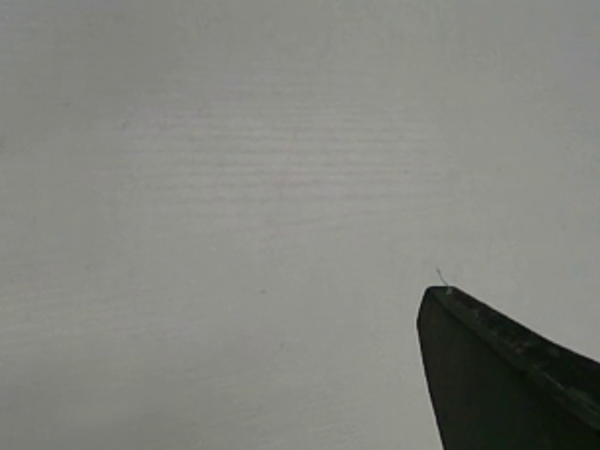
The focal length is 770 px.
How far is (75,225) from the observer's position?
0.304 metres

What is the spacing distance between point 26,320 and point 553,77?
295mm

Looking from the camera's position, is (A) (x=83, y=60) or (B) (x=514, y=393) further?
(A) (x=83, y=60)

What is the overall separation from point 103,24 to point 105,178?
0.063m

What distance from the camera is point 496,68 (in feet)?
1.320

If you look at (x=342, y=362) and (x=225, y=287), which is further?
(x=342, y=362)

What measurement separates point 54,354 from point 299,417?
11.6 cm

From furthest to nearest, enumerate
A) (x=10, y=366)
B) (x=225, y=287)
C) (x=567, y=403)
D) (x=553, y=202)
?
1. (x=553, y=202)
2. (x=225, y=287)
3. (x=10, y=366)
4. (x=567, y=403)

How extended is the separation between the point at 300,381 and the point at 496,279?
121mm

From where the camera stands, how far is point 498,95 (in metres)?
0.403

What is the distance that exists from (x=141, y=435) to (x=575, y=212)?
259mm

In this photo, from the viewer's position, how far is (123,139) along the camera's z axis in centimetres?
31.2

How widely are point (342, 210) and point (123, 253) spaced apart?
0.106m

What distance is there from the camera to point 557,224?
424mm

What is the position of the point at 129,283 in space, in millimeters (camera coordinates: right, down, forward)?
(-71, 24, 315)

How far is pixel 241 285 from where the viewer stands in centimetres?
33.8

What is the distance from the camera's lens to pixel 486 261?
15.83 inches

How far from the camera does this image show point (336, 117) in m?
0.359

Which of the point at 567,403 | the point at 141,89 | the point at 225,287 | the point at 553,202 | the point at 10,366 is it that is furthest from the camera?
the point at 553,202

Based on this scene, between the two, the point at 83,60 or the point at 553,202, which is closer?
the point at 83,60

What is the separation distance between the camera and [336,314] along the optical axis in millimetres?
361

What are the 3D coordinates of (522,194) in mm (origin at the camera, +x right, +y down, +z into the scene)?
(114, -16, 412)

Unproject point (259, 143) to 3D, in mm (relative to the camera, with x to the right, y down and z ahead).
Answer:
(-18, -36, 341)
